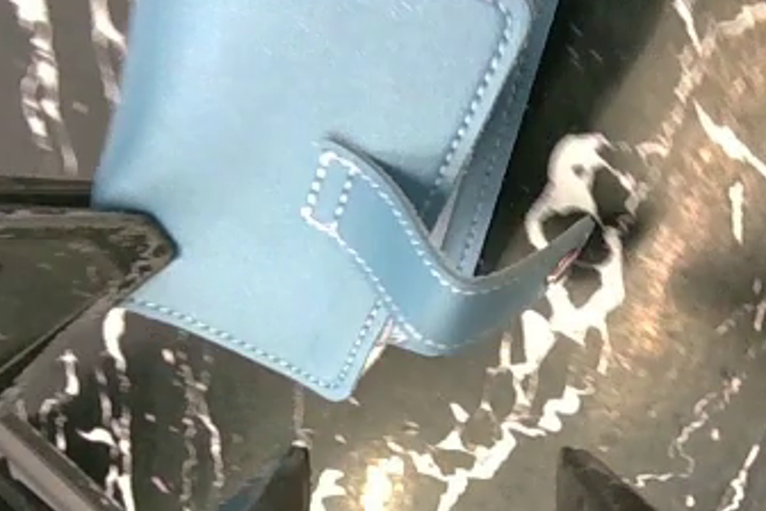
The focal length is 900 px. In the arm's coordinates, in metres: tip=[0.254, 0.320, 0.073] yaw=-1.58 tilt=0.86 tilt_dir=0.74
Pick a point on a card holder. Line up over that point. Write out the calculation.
Card holder: at (338, 35)
Going straight down, the gripper lands at: (616, 383)
Offset right in the picture ≈ -0.035 m
Offset up in the picture ≈ 0.072 m
Picture right, in the arm's axes = (cos(yaw), sin(yaw)) = (cos(-1.58), sin(-1.58)) = (-0.009, -1.000)
Picture up, in the arm's axes = (-sin(yaw), cos(yaw)) = (1.000, -0.009)
Move = offset right × picture right + offset up × picture up = -0.035 × (-0.009, -1.000) + 0.072 × (1.000, -0.009) = (0.072, 0.034) m
Goal = tip + move = (0.254, 0.320) + (0.072, 0.034) = (0.326, 0.354) m
Length of the move = √(0.072² + 0.034²) = 0.080 m
Lined up before the move (within 0.02 m)? 0.080 ≥ 0.02, so no
